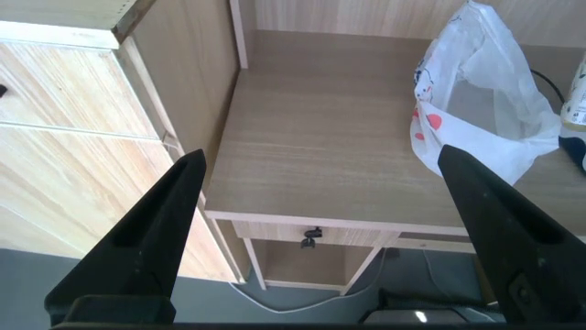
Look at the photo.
- What's the range from the camera to point [537, 236]? Use cm.
- 8.5 centimetres.
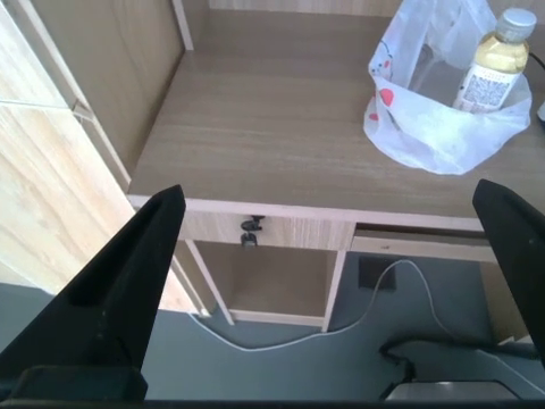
- What's the range from the camera to point [173, 156]? Use cm.
- 54.5 centimetres.
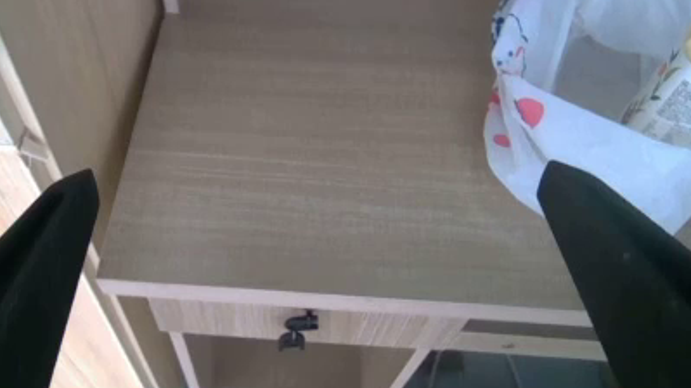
- What's the range from the camera to point [104, 163]? Use cm.
- 49.2 centimetres.
